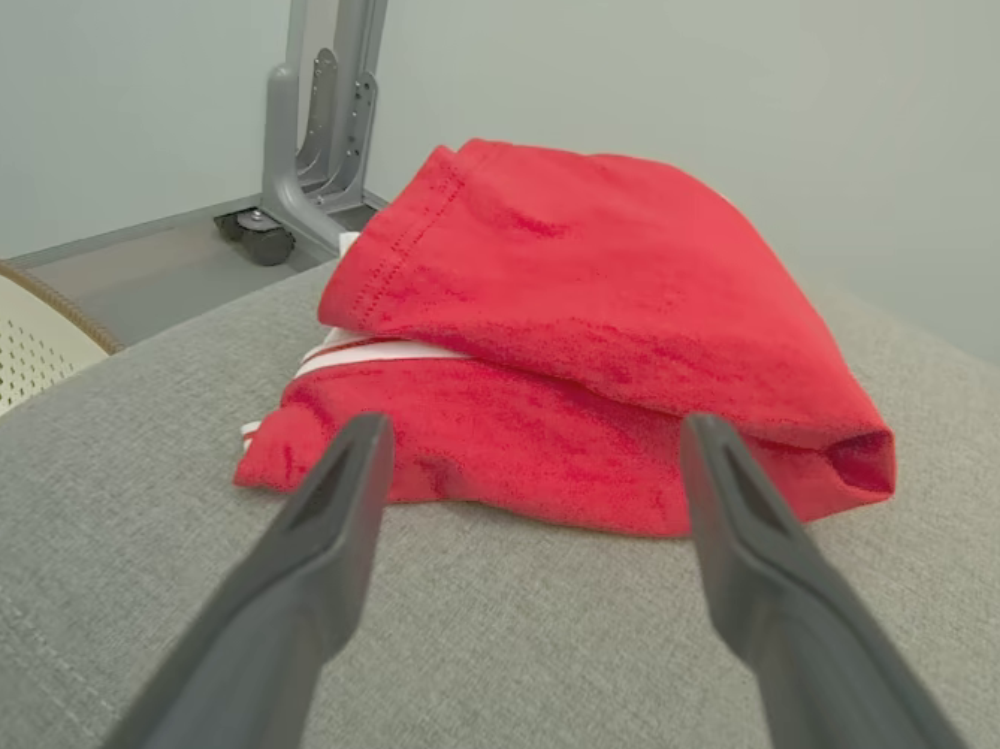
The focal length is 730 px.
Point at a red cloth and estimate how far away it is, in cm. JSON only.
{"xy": [562, 263], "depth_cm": 27.1}
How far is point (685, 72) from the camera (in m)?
0.79
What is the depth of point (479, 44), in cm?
89.0
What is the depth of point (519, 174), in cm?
30.8
